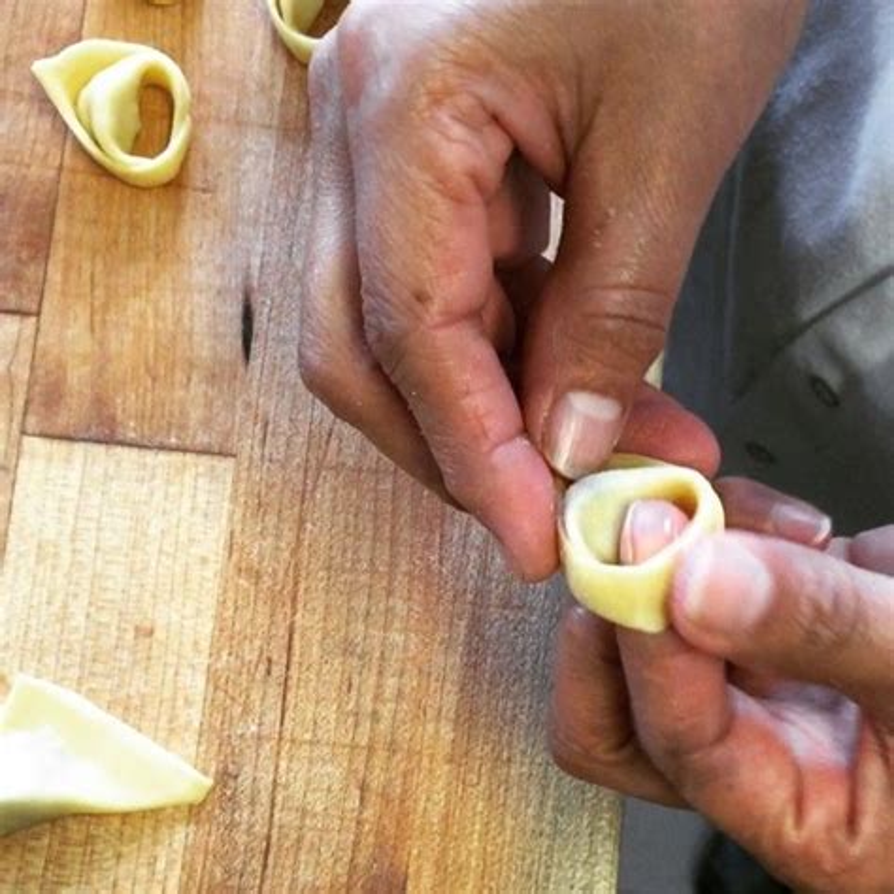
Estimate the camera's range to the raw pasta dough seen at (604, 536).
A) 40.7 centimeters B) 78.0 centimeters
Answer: A
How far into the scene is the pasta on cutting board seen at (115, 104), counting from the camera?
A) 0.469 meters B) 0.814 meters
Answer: A
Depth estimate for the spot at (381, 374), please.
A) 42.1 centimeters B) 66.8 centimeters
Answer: A
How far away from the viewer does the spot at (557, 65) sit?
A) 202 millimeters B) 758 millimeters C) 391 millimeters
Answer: C
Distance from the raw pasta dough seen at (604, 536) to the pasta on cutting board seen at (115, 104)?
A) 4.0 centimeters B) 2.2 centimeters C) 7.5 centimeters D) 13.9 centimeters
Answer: D
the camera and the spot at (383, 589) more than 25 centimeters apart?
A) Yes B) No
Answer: A
